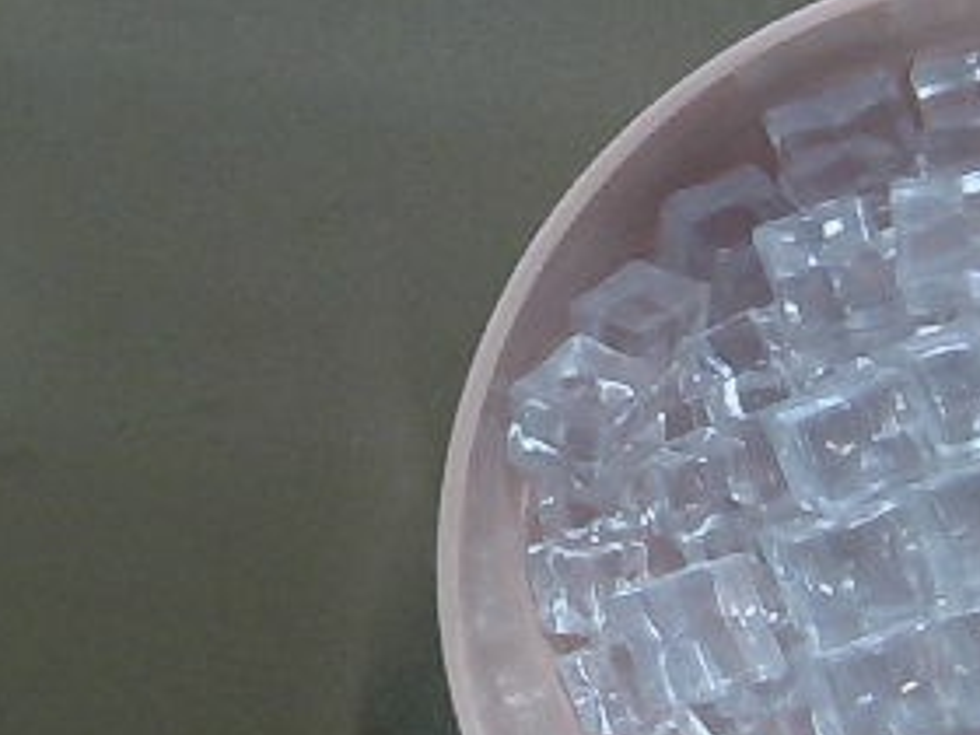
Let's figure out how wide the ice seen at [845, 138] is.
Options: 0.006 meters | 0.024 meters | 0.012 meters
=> 0.024 meters
